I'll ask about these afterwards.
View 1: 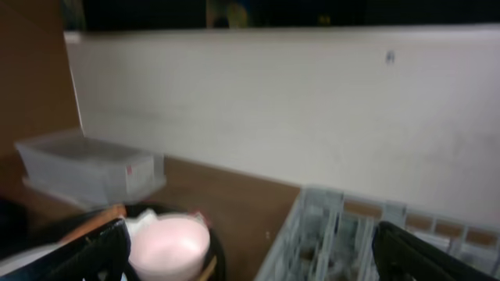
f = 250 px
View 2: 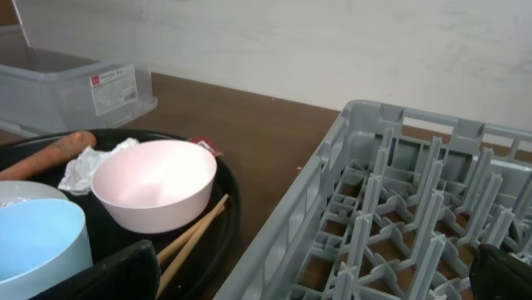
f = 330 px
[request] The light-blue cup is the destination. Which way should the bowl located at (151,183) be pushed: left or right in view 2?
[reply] left
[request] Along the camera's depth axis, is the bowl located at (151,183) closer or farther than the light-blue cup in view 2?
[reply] farther
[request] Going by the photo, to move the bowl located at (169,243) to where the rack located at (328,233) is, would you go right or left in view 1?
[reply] right
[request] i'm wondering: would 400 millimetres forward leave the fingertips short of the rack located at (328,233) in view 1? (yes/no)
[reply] no
